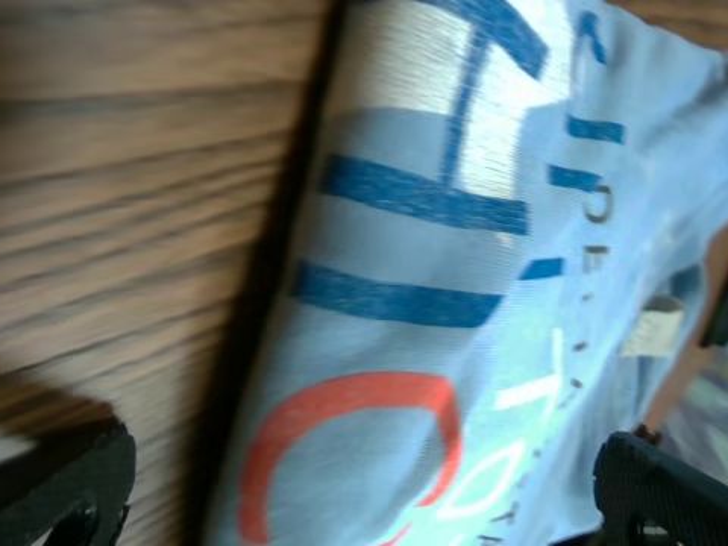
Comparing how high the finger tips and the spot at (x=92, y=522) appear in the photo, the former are higher.
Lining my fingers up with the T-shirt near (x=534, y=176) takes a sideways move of 4.1 centimetres right.
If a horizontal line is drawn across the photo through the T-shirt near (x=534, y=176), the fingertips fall below it.
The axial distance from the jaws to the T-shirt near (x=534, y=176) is 4.4 centimetres.
